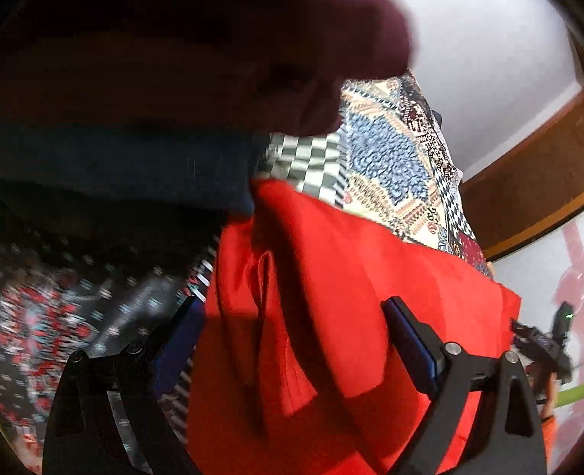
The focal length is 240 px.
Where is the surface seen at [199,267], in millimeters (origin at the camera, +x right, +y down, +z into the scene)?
(-55, 18, 132)

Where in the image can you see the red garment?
(351,295)

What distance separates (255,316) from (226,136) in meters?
0.076

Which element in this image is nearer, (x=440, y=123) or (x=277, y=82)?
(x=277, y=82)

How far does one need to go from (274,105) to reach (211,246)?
0.308 feet

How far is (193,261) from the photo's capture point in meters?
0.135

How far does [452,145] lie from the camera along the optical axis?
1.493 m

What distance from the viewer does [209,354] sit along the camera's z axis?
100 mm

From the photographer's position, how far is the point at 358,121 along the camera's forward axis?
0.792ft

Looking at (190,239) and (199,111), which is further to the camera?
(190,239)

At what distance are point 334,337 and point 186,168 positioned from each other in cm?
8.1

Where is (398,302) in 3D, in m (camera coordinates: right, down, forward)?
(0.050, 0.031, 0.099)

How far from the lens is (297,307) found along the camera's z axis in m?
0.095

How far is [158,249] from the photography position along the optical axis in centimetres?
12.6

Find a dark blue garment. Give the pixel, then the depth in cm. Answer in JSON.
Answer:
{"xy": [122, 168], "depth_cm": 5.8}

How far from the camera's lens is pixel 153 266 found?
136mm

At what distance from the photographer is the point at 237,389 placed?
0.090 m

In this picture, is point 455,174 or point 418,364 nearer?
point 418,364

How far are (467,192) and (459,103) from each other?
895 millimetres

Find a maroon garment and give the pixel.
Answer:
(179,46)
